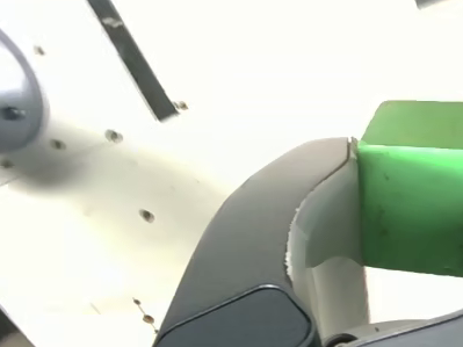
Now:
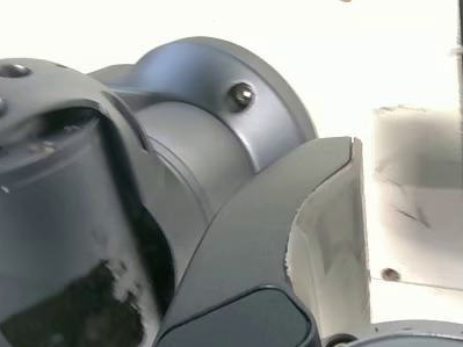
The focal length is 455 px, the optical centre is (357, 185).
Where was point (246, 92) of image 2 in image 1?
out of view
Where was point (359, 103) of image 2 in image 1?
[24, 10]
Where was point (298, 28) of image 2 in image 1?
out of view
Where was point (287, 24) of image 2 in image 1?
out of view
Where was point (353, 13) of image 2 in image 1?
out of view
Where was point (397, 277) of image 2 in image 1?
[116, 134]
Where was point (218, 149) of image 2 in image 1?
out of view
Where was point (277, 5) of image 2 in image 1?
out of view
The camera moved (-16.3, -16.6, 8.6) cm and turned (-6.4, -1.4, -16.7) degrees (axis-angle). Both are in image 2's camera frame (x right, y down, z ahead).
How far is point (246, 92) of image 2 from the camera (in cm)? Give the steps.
Match in image 1: out of view, so can't triangulate
Depth by eye ≈ 19.6 cm
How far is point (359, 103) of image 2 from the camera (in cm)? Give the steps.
Match in image 1: (24, 10)
Lens distortion: small
Without the rotation = (24, 10) rotated by (6.4, 1.4, 16.7) degrees = (95, -140)
Shift in x = 95 - 359 = -264 px
Pixels from centre = 95 - 357 = -262 px
Depth = (focal length × move right - pixels from centre × move ahead) / shift = (455 × (-16.3) - (-262) × 8.6) / (-264) = (-7416.5 - (-2253.2)) / (-264) = -5163.3 / (-264) = 19.6 cm
